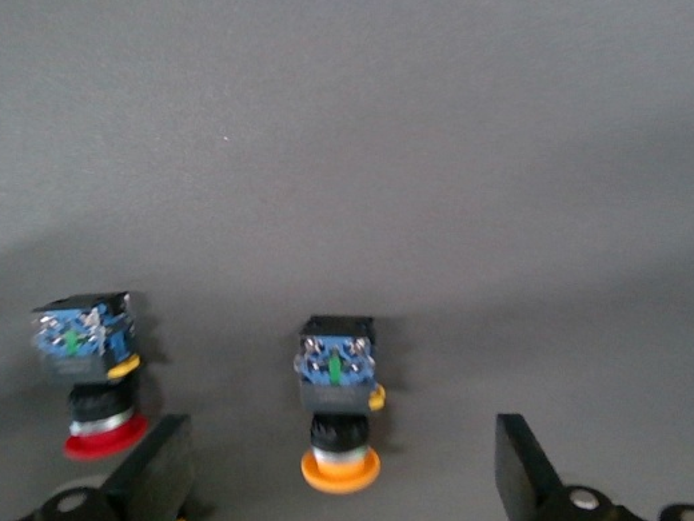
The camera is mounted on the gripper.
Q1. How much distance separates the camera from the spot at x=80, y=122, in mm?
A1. 258 mm

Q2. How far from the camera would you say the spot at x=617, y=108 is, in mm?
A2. 225 mm

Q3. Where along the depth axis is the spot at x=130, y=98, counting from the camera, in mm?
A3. 252 mm

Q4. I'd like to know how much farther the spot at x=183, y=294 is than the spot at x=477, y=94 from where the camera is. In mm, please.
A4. 44 mm

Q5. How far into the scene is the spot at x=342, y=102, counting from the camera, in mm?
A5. 240 mm

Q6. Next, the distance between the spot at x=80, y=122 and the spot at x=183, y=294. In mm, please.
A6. 99 mm

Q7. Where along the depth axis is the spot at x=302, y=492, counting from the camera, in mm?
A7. 297 mm

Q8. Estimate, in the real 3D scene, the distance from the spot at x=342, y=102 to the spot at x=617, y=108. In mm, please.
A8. 125 mm

